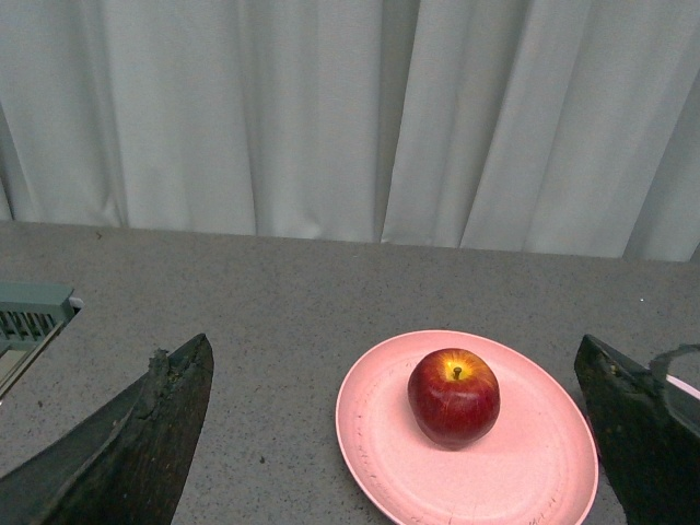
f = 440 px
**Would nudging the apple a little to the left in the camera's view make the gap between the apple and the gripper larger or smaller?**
Smaller

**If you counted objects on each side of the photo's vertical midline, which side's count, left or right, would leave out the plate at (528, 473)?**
Left

